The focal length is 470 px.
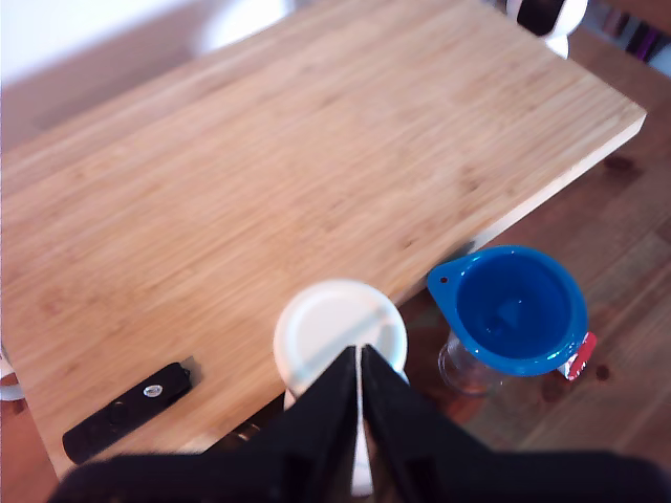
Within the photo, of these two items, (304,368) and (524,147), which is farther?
(524,147)

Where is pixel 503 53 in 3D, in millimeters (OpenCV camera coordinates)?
(131, -175, 401)

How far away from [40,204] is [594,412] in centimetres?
45.5

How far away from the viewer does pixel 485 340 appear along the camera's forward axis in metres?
0.293

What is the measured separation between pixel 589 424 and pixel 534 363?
0.538 ft

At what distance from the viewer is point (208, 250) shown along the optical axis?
1.055 feet

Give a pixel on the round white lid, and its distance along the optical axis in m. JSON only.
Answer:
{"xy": [338, 333], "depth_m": 0.160}

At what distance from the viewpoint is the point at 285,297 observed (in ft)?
0.991

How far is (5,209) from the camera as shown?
0.331m

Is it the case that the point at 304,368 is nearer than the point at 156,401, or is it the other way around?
the point at 304,368

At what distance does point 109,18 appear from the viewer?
0.436 metres

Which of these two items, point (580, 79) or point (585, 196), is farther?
point (585, 196)

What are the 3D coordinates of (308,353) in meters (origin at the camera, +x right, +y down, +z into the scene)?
(-0.013, 0.031, 0.156)

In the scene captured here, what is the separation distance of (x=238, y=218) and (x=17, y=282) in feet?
0.469

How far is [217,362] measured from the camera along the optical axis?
0.277 metres

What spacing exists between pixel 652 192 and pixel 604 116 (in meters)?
0.180

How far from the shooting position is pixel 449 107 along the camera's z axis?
37.4 centimetres

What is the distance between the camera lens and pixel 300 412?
0.307 ft
